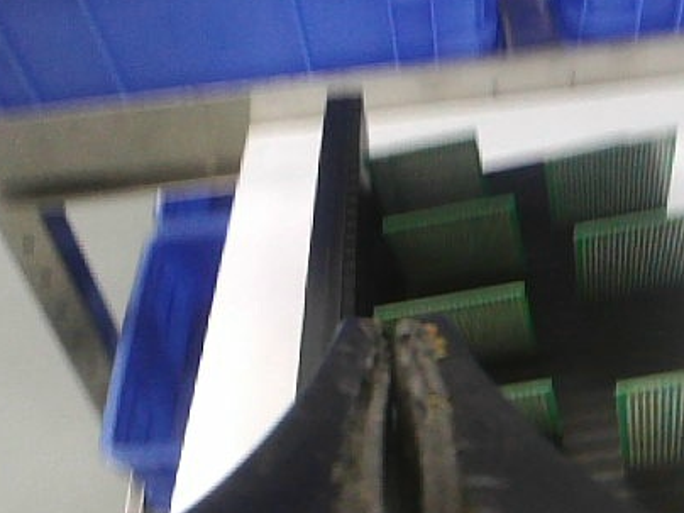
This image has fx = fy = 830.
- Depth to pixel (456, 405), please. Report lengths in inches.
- Looks like 3.8 inches.
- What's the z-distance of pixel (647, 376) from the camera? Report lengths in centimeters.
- Its depth is about 35.9 centimeters.
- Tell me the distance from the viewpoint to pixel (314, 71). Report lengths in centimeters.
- That's 60.3 centimeters.
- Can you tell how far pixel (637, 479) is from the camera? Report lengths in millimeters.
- It's about 327 millimeters away.
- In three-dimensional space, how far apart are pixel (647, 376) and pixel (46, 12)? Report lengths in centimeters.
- My estimate is 44.6 centimeters.
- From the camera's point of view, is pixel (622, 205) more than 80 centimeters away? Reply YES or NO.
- NO
